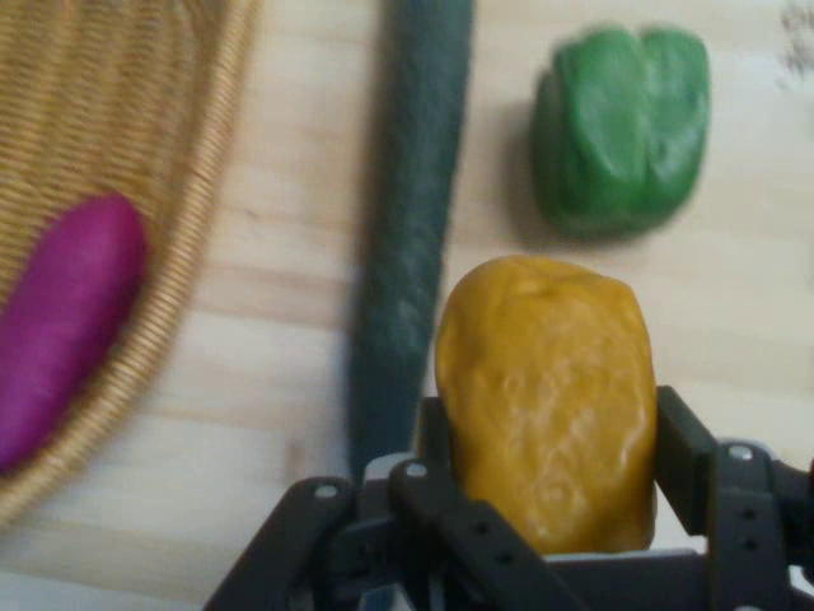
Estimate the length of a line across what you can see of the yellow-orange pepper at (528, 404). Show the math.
Physical size ≈ 4.3 cm
Opposite edges: (445, 404), (654, 404)
Apparent size = 654 - 445 = 209 px
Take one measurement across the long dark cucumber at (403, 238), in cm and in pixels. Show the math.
Physical size ≈ 3.0 cm
Opposite edges: (373, 235), (443, 244)
Apparent size = √((443 - 373)² + (244 - 235)²) = 71 px
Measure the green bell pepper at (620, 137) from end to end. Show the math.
Physical size ≈ 8.4 cm
Opposite edges: (620, 29), (620, 234)
Apparent size = 234 - 29 = 205 px
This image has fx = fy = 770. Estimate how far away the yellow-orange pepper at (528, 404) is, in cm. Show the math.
Depth = focal length × physical size / apparent size = 770 × 4.3 / 209 = 15.8 cm
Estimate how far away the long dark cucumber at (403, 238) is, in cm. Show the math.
Depth = focal length × physical size / apparent size = 770 × 3.0 / 71 = 32.5 cm
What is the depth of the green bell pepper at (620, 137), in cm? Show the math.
Depth = focal length × physical size / apparent size = 770 × 8.4 / 205 = 31.6 cm
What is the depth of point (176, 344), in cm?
33.9
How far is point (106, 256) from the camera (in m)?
0.304
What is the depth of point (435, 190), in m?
0.323
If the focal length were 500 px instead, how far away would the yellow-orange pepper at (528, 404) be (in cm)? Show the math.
Depth = focal length × physical size / apparent size = 500 × 4.3 / 209 = 10.3 cm
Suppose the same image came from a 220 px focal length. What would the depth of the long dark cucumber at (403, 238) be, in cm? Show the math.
Depth = focal length × physical size / apparent size = 220 × 3.0 / 71 = 9.3 cm
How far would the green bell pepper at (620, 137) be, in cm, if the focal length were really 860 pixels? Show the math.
Depth = focal length × physical size / apparent size = 860 × 8.4 / 205 = 35.2 cm
